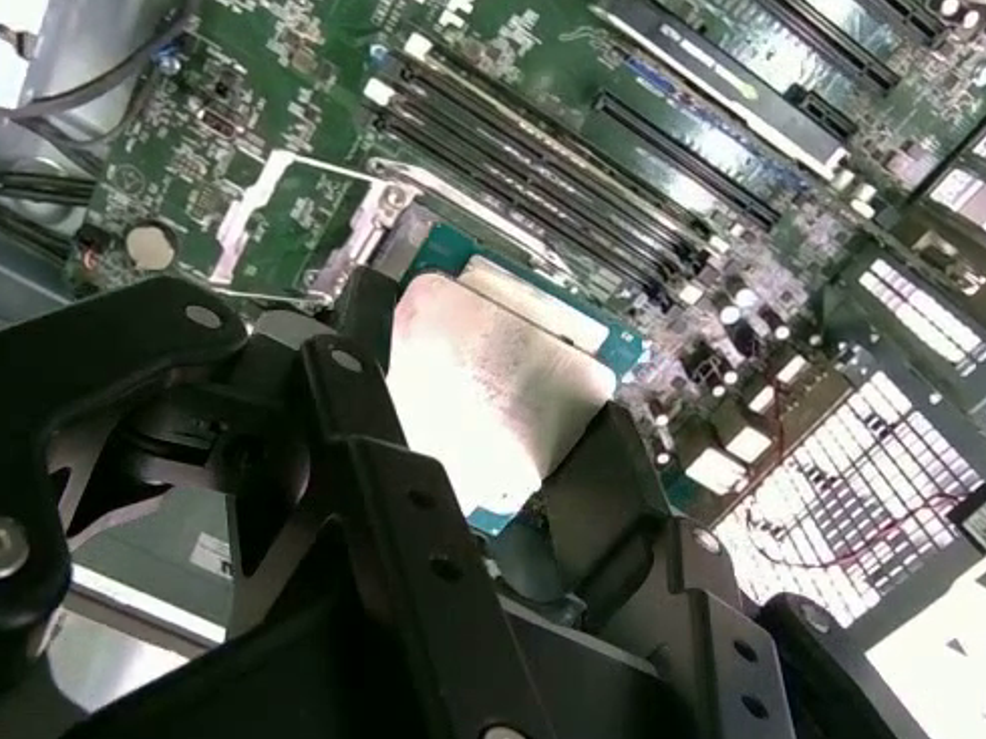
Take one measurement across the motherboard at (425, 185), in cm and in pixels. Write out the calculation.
Real size ≈ 33.5 cm
Edges: (99, 185), (922, 185)
Size in pixels = 922 - 99 = 823 px
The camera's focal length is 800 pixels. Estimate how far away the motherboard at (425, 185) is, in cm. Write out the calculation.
Distance from the camera = focal length * real size / size in pixels = 800 * 33.5 / 823 = 32.6 cm
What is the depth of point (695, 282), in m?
0.326
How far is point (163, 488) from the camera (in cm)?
10.5
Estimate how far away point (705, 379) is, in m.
0.367
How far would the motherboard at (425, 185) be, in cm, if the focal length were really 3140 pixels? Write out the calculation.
Distance from the camera = focal length * real size / size in pixels = 3140 * 33.5 / 823 = 127.8 cm
